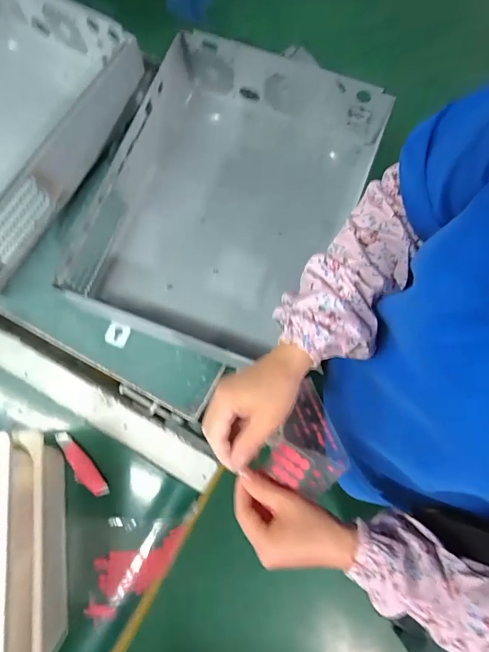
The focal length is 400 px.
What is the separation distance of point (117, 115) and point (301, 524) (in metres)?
0.63

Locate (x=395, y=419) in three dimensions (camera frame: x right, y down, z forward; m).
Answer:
(0.130, 0.080, 0.346)

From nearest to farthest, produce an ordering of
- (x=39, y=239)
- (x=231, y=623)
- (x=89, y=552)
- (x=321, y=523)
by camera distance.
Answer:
(x=321, y=523) → (x=89, y=552) → (x=39, y=239) → (x=231, y=623)

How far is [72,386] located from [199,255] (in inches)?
10.59

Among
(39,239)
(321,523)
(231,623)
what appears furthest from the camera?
(231,623)

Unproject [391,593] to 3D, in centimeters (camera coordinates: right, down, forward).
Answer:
(11.1, 20.3, 30.4)

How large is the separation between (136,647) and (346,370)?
1.26 meters

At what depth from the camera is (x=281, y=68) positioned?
0.59 meters

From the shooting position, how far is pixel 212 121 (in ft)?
2.23

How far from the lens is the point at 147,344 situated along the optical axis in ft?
1.95

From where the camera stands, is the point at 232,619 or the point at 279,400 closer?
the point at 279,400

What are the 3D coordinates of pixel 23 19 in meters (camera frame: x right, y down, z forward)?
(-0.381, -0.527, 0.692)

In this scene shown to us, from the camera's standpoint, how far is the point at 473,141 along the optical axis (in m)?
0.30

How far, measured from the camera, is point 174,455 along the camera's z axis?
1.827ft

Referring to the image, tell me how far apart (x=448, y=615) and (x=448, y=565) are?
0.110 ft

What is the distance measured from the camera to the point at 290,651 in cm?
140.7

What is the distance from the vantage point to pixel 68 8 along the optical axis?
60.8 centimetres

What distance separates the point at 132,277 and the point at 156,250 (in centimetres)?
5.7

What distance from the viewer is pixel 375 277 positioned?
1.182ft

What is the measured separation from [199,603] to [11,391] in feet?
3.69

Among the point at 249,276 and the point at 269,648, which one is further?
the point at 269,648

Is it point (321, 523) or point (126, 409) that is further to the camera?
point (126, 409)

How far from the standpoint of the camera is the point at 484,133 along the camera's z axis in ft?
0.95
